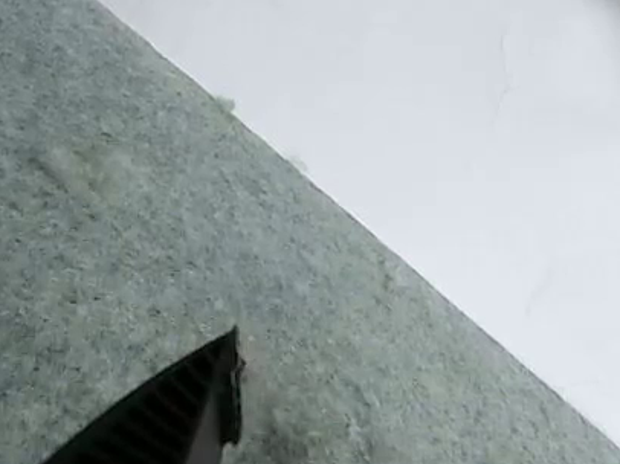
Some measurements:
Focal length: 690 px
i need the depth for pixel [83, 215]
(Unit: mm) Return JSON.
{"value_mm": 285}
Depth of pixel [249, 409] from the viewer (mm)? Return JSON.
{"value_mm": 282}
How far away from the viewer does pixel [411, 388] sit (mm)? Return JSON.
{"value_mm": 382}
